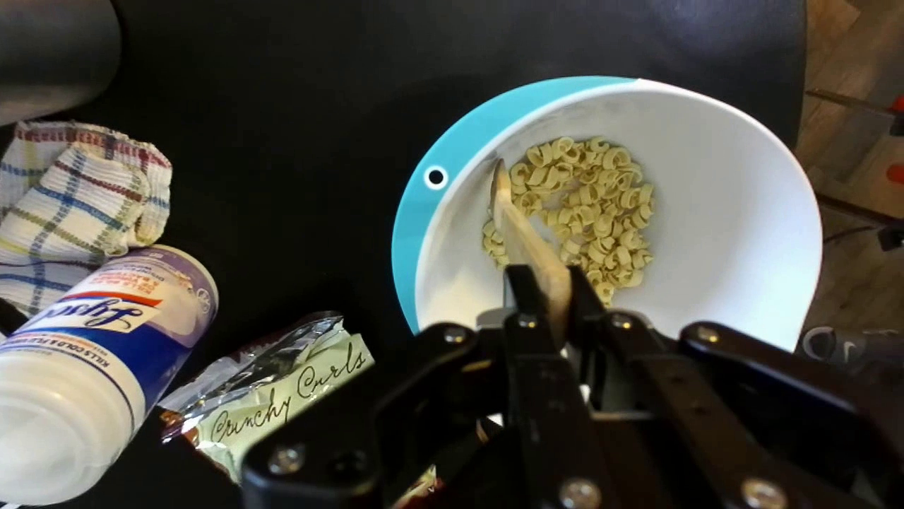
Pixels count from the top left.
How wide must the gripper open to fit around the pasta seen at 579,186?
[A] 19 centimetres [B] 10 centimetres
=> [B]
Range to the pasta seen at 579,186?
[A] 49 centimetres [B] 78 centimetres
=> [A]
